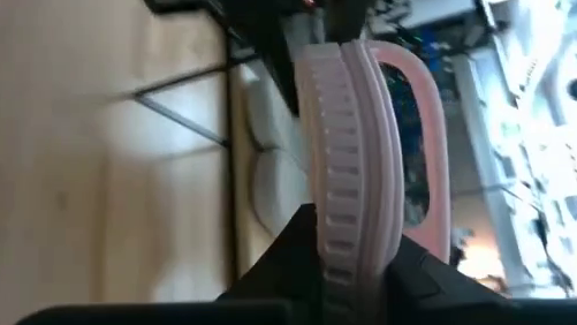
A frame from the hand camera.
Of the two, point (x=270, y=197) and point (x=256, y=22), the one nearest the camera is point (x=256, y=22).
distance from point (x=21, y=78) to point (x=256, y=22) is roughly 24.8 centimeters
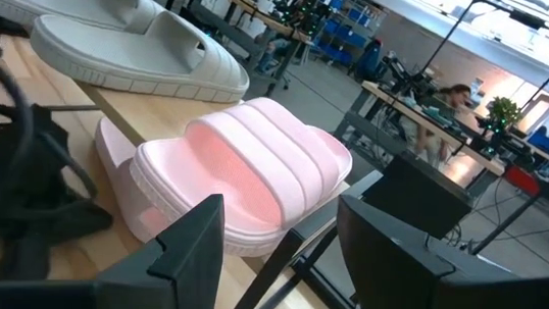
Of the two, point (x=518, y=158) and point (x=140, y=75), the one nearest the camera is point (x=140, y=75).
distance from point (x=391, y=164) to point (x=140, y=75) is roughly 242.3 centimeters
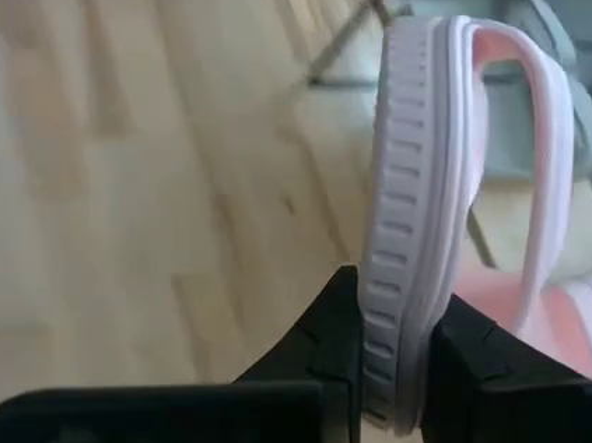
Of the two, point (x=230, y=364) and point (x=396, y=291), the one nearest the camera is point (x=396, y=291).
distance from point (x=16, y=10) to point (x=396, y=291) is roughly 47.7 centimeters
